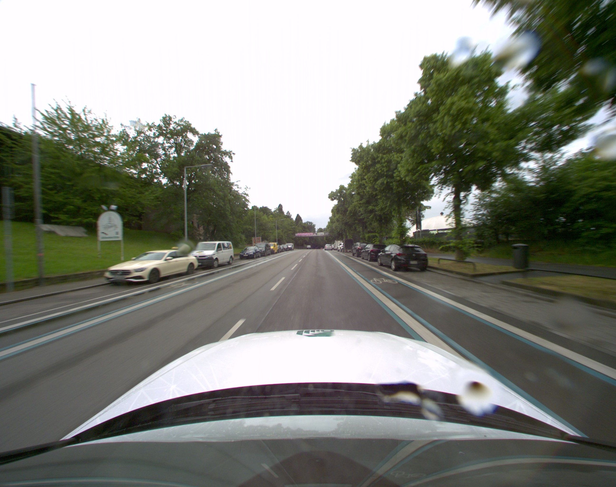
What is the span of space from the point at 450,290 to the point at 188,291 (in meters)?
8.56

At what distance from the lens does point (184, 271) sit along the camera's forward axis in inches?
500

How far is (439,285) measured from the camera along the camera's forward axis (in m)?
7.87

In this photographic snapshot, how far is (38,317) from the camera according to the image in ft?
18.4

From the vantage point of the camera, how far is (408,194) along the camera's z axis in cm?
2050

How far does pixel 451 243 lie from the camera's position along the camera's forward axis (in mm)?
12078

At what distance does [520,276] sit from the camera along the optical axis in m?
7.84

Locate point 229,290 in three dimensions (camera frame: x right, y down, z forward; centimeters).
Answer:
(-282, 164, 786)

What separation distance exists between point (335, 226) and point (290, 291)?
60318 mm

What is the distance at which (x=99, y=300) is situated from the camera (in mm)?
7161

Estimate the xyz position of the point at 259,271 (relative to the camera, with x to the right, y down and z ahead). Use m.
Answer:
(-3.02, 1.65, 13.26)

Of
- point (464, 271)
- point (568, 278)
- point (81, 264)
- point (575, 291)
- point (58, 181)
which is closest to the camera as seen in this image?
point (575, 291)

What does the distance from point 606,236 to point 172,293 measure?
18.8 metres

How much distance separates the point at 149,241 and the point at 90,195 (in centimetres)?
687

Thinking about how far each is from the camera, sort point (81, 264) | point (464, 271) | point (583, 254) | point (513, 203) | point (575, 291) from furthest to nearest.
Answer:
point (513, 203), point (81, 264), point (583, 254), point (464, 271), point (575, 291)

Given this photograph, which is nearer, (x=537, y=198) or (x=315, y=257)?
(x=537, y=198)

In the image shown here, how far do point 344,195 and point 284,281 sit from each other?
91.8 feet

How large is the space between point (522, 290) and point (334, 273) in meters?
6.85

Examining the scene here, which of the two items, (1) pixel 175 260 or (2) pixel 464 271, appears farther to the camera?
(1) pixel 175 260

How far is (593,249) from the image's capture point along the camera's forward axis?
10655 millimetres

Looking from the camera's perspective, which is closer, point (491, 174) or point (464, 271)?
point (464, 271)

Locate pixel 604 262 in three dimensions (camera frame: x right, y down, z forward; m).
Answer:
(12.20, 0.83, 9.61)

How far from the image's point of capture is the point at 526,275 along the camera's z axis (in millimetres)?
8187
